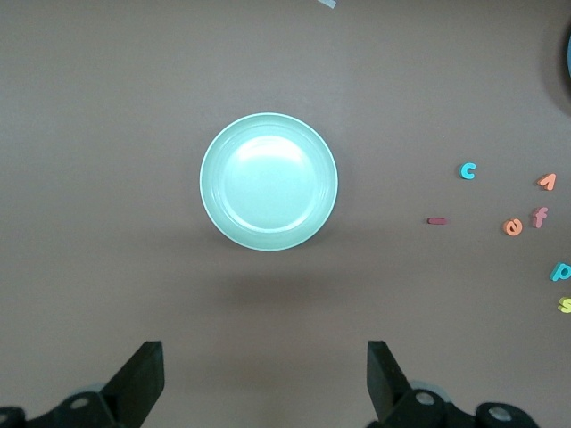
Operator: Is the green plate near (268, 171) less than 200 mm from the gripper's fingertips? Yes or no?
Robot: no
